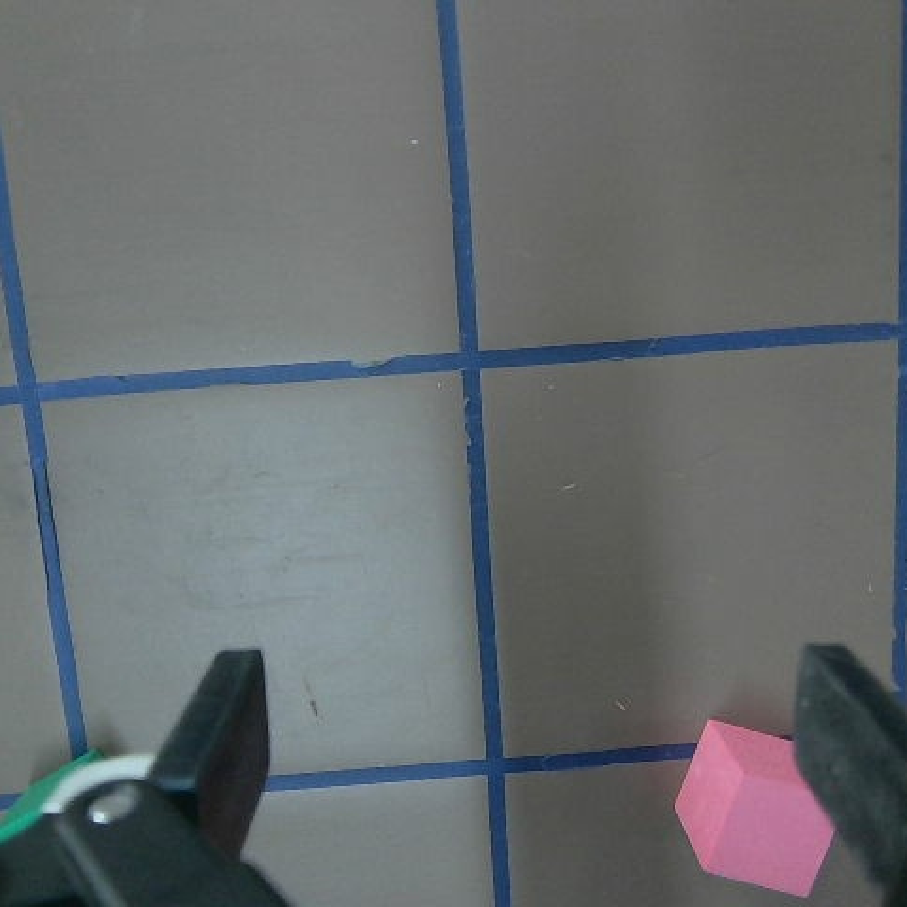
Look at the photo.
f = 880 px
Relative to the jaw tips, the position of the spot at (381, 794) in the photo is lower.
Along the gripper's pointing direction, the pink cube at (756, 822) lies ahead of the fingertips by 10in.
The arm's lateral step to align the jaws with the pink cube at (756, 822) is 5in to the right.
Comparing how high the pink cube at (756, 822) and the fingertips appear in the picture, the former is lower.
